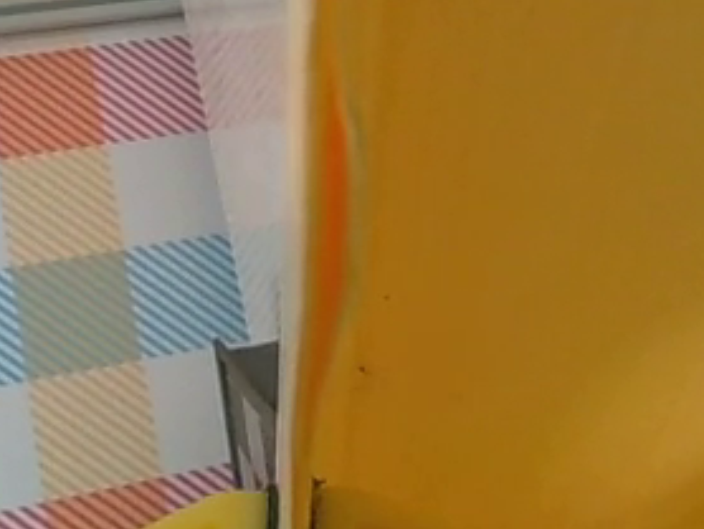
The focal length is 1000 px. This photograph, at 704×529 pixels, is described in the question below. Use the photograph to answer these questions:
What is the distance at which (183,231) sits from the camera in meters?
0.783

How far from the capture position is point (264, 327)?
0.661m

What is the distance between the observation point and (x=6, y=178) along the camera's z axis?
2.483 ft

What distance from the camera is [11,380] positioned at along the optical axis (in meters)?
0.726

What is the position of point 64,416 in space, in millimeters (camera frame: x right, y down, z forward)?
(-212, 111, 730)

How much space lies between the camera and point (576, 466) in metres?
0.136

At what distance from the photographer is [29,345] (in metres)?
0.735

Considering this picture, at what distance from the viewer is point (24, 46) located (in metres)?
0.778

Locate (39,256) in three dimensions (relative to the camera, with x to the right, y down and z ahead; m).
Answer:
(-0.240, -0.006, 0.750)

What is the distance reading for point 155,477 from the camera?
73.8cm

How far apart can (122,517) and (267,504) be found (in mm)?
678

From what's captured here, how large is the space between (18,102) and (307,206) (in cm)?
76.7
